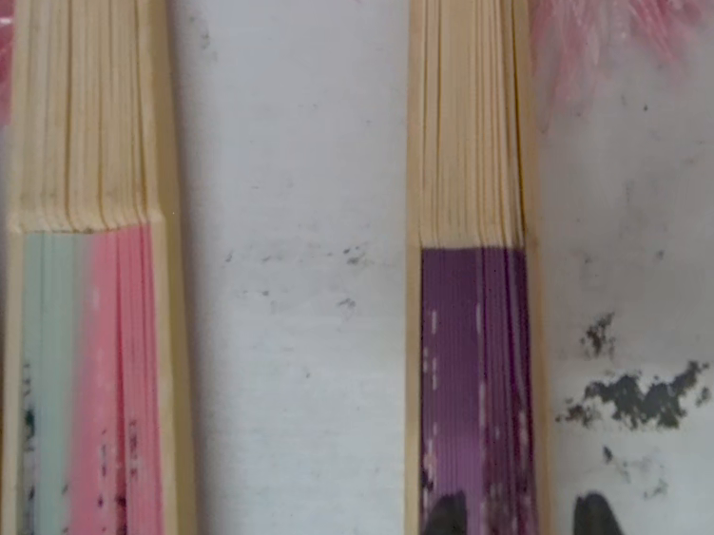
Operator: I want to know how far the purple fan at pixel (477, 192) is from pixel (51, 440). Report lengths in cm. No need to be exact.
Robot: 9 centimeters
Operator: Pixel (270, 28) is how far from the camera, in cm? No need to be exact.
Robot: 13 centimeters
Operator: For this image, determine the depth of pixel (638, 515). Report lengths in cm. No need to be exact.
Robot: 12 centimeters
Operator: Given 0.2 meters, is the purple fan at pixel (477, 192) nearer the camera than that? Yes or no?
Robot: yes
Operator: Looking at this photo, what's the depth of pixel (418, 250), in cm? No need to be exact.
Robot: 12 centimeters
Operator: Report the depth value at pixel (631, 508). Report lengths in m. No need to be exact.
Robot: 0.12 meters
